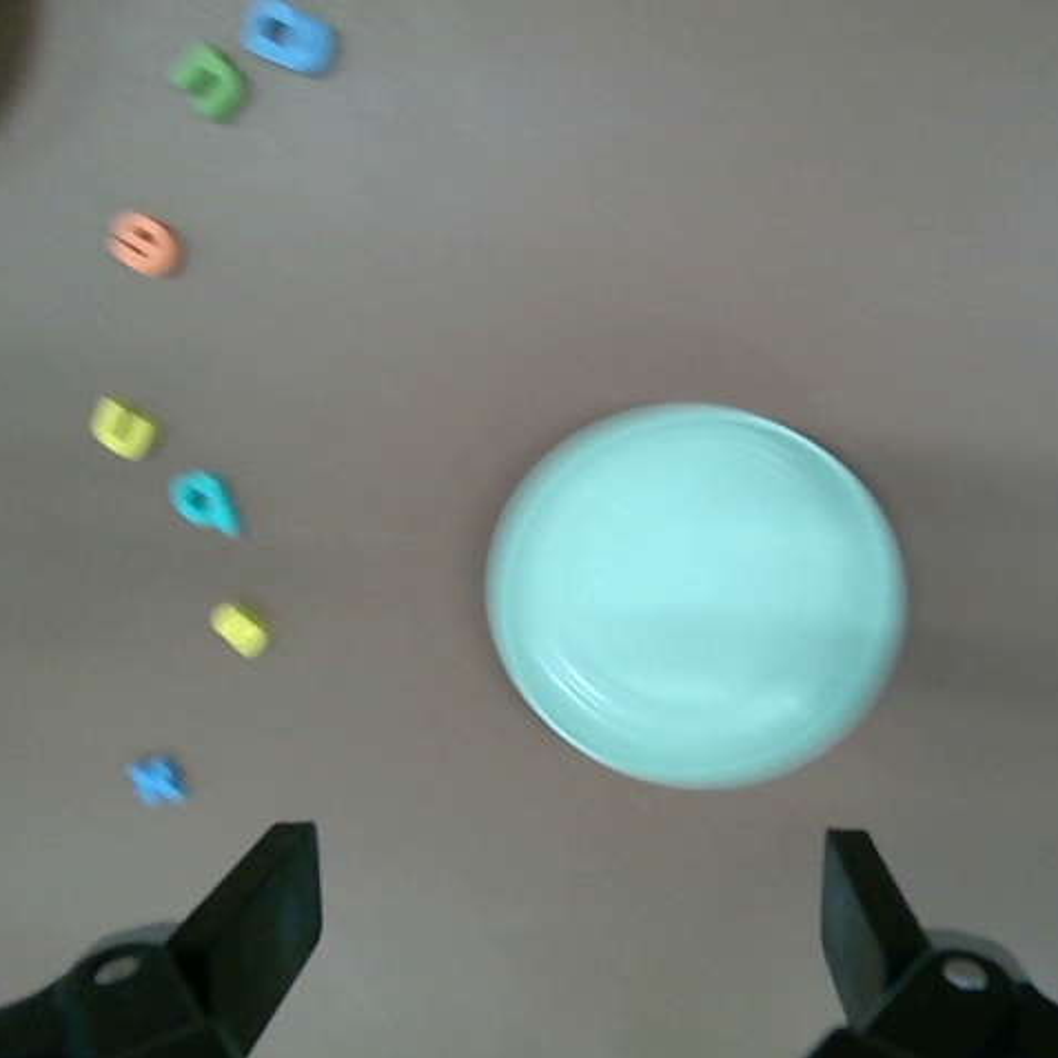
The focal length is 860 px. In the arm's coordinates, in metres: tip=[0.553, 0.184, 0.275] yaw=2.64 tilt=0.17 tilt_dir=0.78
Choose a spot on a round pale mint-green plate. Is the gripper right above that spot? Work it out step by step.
Round pale mint-green plate: pixel (697, 577)
Spot straight below the gripper: (634, 505)
Gap right in the picture ≈ 0.032 m
Gap up in the picture ≈ -0.038 m
Picture right, in the arm's axes = (cos(yaw), sin(yaw)) = (cos(2.64), sin(2.64)) = (-0.877, 0.481)
Picture up, in the arm's axes = (-sin(yaw), cos(yaw)) = (-0.481, -0.877)
Move = gap right × picture right + gap up × picture up = 0.032 × (-0.877, 0.481) + (-0.038) × (-0.481, -0.877) = (-0.010, 0.049) m
Target = tip + move = (0.553, 0.184) + (-0.010, 0.049) = (0.543, 0.233) m
Distance to move = √((-0.010)² + 0.049²) = 0.050 m
Lined up (within 0.02 m)? 0.050 ≥ 0.02, so no
